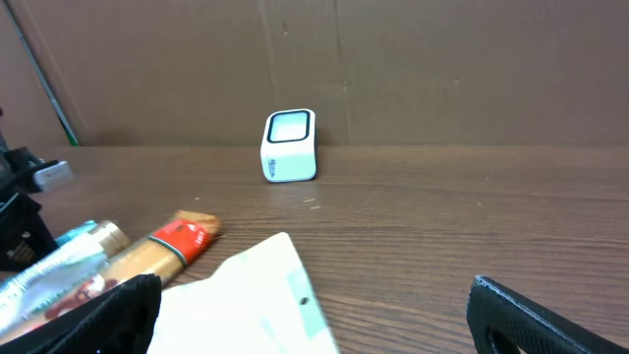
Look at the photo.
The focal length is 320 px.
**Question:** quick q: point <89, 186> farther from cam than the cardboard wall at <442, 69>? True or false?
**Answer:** True

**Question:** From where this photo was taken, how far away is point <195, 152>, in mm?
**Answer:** I'd say 733 mm.

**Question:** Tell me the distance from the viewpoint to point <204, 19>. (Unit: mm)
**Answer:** Depth: 631 mm.

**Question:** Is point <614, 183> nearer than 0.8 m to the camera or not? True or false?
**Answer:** True

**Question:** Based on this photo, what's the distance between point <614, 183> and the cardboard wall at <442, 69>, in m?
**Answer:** About 0.286 m, straight-line.

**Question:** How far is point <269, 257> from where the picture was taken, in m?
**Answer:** Roughly 0.356 m.

